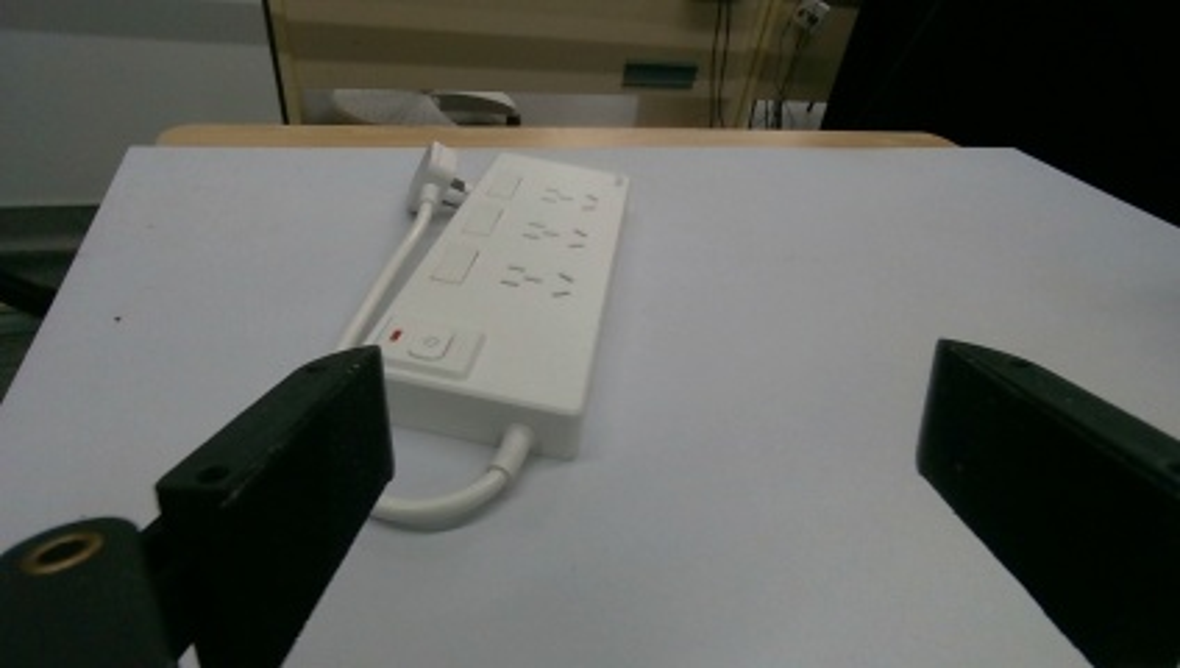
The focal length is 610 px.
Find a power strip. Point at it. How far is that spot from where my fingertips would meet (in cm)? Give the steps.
Where the fingertips would meet: at (641, 374), depth: about 11.4 cm
Power strip: at (485, 332), depth: about 24.1 cm
Forward = object depth - fingertip depth = 24.1 - 11.4 = 12.7 cm
Right of the fingertips: about -5.1 cm
Down from the fingertips: about -0.8 cm
Distance = sqrt(forward^2 + right^2 + down^2) = sqrt(12.7^2 + (-5.1)^2 + (-0.8)^2) = 13.7 cm
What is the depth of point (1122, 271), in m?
0.439
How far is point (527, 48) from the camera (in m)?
1.376
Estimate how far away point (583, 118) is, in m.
2.020
